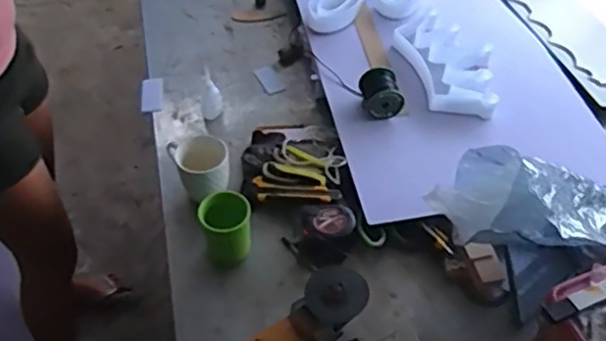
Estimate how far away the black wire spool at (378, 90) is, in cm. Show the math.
Opposite edges: (381, 67), (381, 119)
Actual size ≈ 9.4 cm
Apparent size = 119 − 67 = 52 px
Focal length ≈ 630 px
Distance from the camera = focal length × actual size ÷ apparent size = 630 × 9.4 ÷ 52 = 113.9 cm
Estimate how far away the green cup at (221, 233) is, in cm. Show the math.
Opposite edges: (225, 190), (225, 267)
Actual size ≈ 11.8 cm
Apparent size = 267 − 190 = 77 px
Distance from the camera = focal length × actual size ÷ apparent size = 630 × 11.8 ÷ 77 = 96.5 cm
